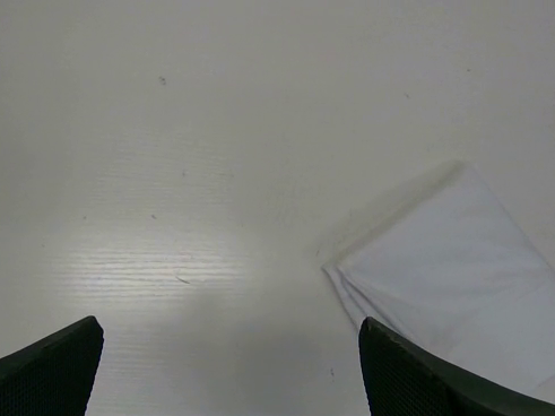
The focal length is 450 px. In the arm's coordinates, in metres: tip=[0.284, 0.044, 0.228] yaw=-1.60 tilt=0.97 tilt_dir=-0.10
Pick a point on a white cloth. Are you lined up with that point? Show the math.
White cloth: pixel (450, 274)
Where the gripper would land if it went straight down: (213, 316)
Error right in the image ≈ 0.204 m
Error up in the image ≈ 0.037 m
Image right, in the arm's axes = (cos(yaw), sin(yaw)) = (cos(-1.60), sin(-1.60)) = (-0.029, -1.000)
Image up, in the arm's axes = (-sin(yaw), cos(yaw)) = (1.000, -0.029)
Move = error right × image right + error up × image up = 0.204 × (-0.029, -1.000) + 0.037 × (1.000, -0.029) = (0.031, -0.205) m
Target = tip + move = (0.284, 0.044) + (0.031, -0.205) = (0.315, -0.161) m
Distance to move = √(0.031² + (-0.205)²) = 0.207 m
Lined up (within 0.02 m)? 0.207 ≥ 0.02, so no
